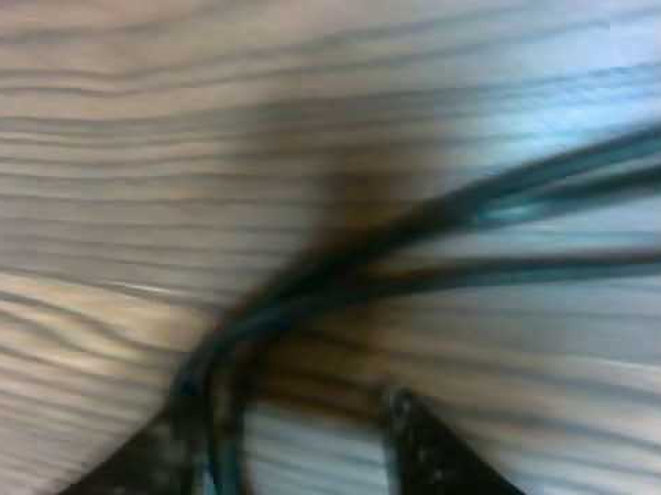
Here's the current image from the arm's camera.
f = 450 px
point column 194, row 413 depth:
92 mm
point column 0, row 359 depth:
119 mm
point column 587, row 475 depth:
94 mm
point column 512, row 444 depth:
96 mm
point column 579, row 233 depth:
89 mm
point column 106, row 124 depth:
106 mm
